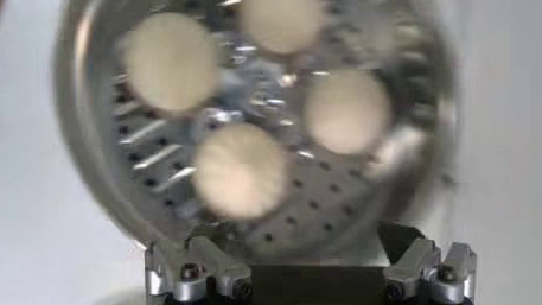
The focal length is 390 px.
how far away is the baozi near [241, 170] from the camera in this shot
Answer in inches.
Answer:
12
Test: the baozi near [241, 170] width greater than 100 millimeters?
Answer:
no
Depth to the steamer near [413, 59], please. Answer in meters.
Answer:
0.34
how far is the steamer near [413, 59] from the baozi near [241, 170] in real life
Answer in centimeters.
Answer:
17
